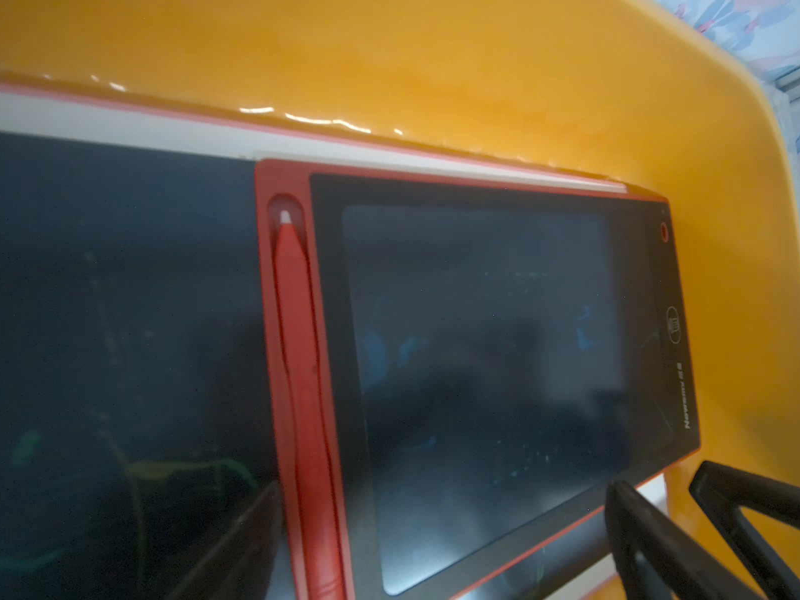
Q1. Suppose the robot picks up the red stylus, then the red tablet. Which way does its hand move between the picks, right or left?
A1. right

Q2. If a box is put right beside the red stylus on its right-hand side in the picture, is it horizontally closer to the red tablet than the red stylus is?
A2. yes

